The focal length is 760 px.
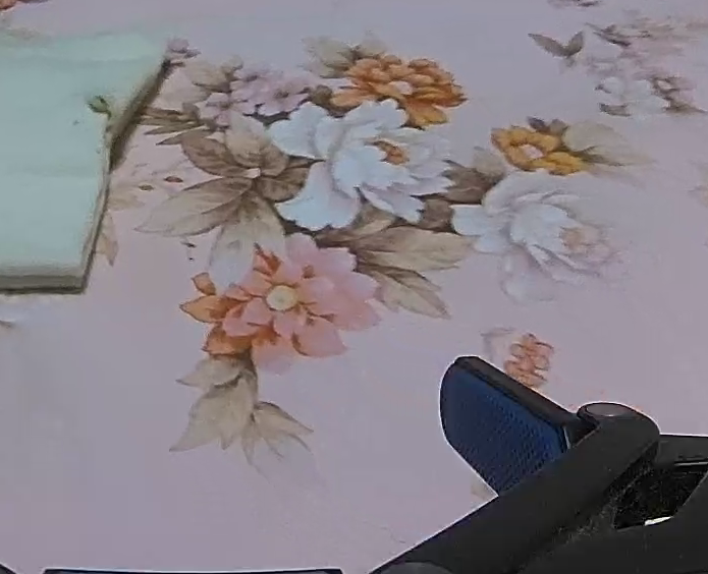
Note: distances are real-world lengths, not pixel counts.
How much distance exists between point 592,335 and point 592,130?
0.19m

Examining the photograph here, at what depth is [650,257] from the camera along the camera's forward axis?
0.40 meters

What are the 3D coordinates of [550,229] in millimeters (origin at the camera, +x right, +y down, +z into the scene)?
(112, -30, 420)

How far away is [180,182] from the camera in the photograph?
0.44m

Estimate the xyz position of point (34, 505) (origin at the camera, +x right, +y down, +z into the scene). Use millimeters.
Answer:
(-126, 93, 281)

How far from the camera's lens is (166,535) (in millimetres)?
278

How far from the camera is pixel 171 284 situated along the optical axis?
0.38 meters

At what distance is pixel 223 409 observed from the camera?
0.33 meters

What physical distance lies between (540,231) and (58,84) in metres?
0.32

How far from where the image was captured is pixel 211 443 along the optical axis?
0.31 metres

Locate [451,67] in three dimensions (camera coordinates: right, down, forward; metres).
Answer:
(0.078, -0.162, 0.554)

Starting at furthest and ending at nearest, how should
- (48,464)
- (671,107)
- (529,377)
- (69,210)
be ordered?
(671,107) > (69,210) > (529,377) > (48,464)

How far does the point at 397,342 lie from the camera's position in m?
0.36

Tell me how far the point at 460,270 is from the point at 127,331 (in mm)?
172

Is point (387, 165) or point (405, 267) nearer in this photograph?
point (405, 267)

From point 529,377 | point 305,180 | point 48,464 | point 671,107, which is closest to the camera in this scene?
point 48,464

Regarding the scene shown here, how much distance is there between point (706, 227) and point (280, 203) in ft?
0.84

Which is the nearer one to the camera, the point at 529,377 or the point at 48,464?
the point at 48,464

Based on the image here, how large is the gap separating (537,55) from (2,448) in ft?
1.55

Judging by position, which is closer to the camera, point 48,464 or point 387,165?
point 48,464

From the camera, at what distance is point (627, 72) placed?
55.1cm

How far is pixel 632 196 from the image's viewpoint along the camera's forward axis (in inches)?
17.32

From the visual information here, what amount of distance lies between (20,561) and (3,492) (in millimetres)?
35
